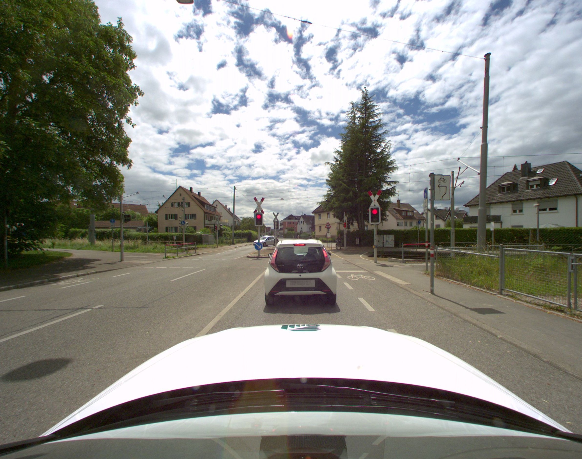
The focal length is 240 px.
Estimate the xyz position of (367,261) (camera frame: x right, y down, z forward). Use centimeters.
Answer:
(463, 192, 1407)

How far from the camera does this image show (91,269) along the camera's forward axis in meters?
11.3

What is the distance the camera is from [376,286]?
7.06 meters

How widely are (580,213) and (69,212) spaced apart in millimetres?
84378

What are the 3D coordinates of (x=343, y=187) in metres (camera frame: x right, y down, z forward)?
(5.72, -4.43, 25.44)

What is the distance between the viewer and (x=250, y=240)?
55981mm

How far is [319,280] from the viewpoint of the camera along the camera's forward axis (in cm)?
506

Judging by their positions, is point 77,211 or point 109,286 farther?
point 77,211

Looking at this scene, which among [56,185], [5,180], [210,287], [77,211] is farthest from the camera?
[77,211]

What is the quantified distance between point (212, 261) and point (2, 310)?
9.59 m

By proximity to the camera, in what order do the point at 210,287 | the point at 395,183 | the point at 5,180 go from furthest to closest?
1. the point at 395,183
2. the point at 5,180
3. the point at 210,287

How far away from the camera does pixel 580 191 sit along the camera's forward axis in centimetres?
2501

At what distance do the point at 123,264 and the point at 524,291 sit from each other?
17110 millimetres

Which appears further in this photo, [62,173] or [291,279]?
[62,173]

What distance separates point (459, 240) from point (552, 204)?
15.6 metres

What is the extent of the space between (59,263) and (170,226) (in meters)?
44.4

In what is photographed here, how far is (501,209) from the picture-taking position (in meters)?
32.1

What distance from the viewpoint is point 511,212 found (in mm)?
30998

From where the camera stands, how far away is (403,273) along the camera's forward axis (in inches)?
358

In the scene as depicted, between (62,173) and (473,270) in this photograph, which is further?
(62,173)

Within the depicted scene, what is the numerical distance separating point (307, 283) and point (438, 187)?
4172 mm

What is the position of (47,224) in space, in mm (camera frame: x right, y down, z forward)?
(-14500, -317, 14523)

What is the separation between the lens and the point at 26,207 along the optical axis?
13054 millimetres
